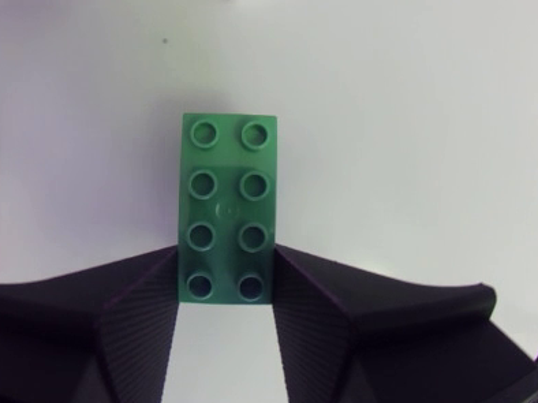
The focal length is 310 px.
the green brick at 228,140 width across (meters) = 0.030
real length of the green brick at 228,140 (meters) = 0.061
